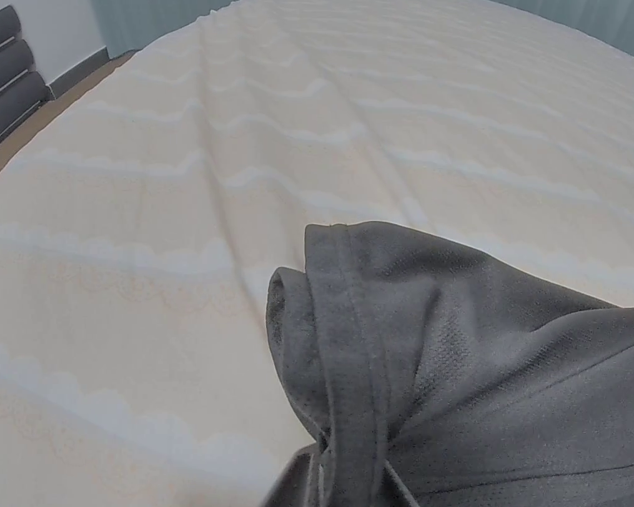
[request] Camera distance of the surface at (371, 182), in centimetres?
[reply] 20.8
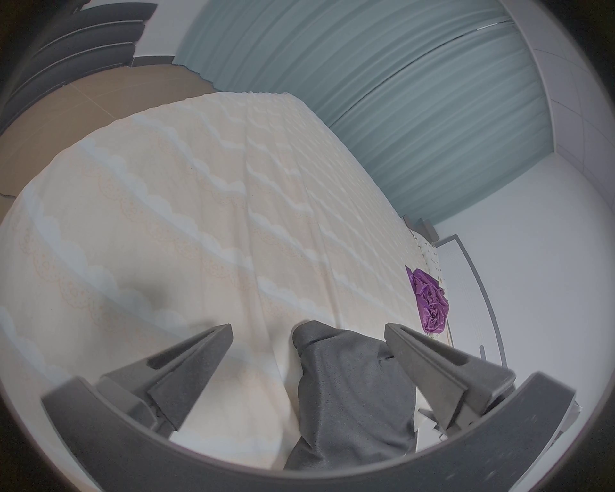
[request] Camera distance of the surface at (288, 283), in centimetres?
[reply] 18.1
